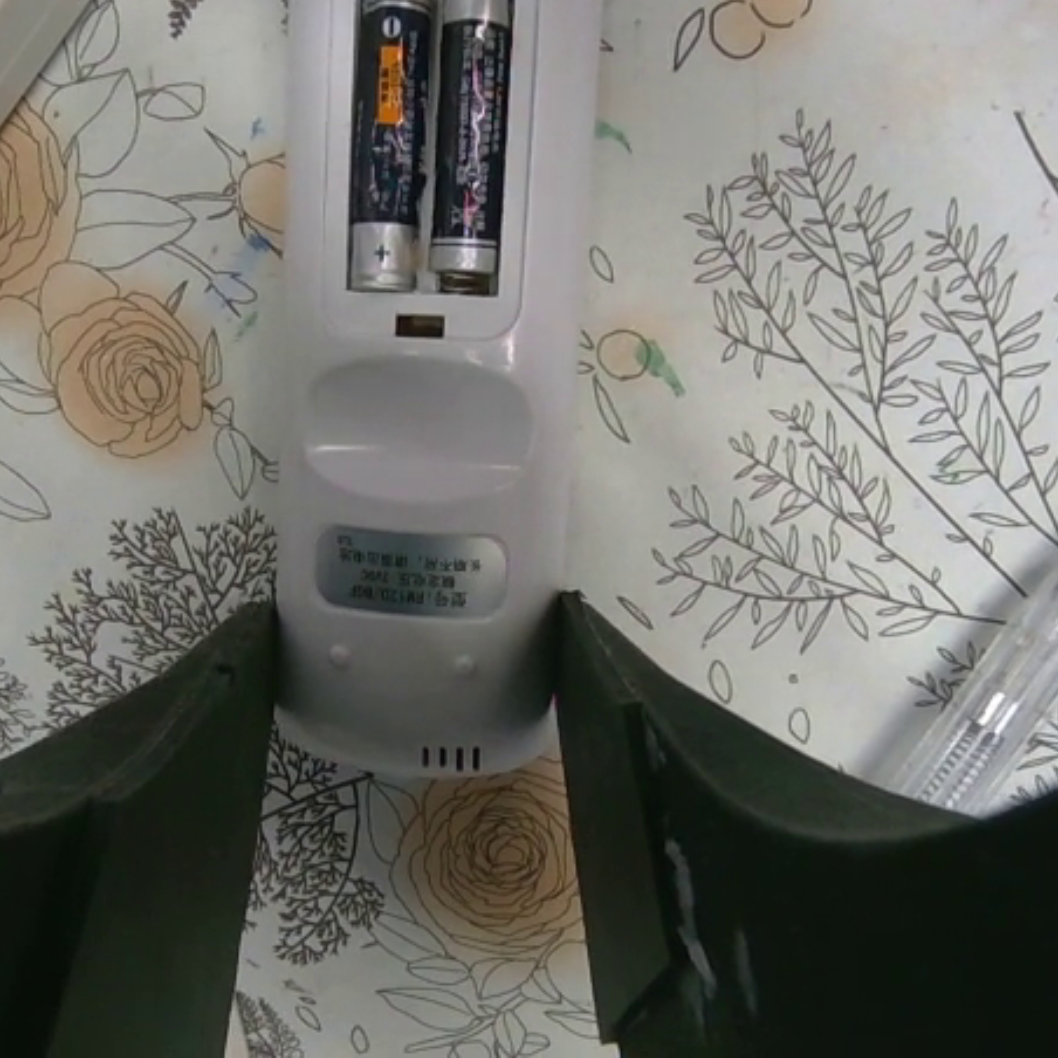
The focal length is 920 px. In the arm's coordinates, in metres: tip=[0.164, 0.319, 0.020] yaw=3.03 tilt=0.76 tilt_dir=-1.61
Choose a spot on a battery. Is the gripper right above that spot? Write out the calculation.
Battery: at (392, 64)
Where the gripper would land: (418, 624)
Error right in the image ~ -0.002 m
Error up in the image ~ 0.082 m
Image right, in the arm's axes = (cos(yaw), sin(yaw)) = (cos(3.03), sin(3.03)) = (-0.994, 0.111)
Image up, in the arm's axes = (-sin(yaw), cos(yaw)) = (-0.111, -0.994)
Move = error right * image right + error up * image up = -0.002 * (-0.994, 0.111) + 0.082 * (-0.111, -0.994) = (-0.007, -0.082) m
Goal = tip + move = (0.164, 0.319) + (-0.007, -0.082) = (0.157, 0.237) m
Length of the move = sqrt((-0.007)**2 + (-0.082)**2) = 0.082 m
Lined up (within 0.02 m)? 0.082 >= 0.02, so no
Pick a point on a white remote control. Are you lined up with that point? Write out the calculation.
White remote control: at (443, 52)
Where the gripper would land: (418, 624)
Error right in the image ~ 0.005 m
Error up in the image ~ 0.084 m
Image right, in the arm's axes = (cos(yaw), sin(yaw)) = (cos(3.03), sin(3.03)) = (-0.994, 0.111)
Image up, in the arm's axes = (-sin(yaw), cos(yaw)) = (-0.111, -0.994)
Move = error right * image right + error up * image up = 0.005 * (-0.994, 0.111) + 0.084 * (-0.111, -0.994) = (-0.014, -0.083) m
Goal = tip + move = (0.164, 0.319) + (-0.014, -0.083) = (0.150, 0.236) m
Length of the move = sqrt((-0.014)**2 + (-0.083)**2) = 0.084 m
Lined up (within 0.02 m)? 0.084 >= 0.02, so no
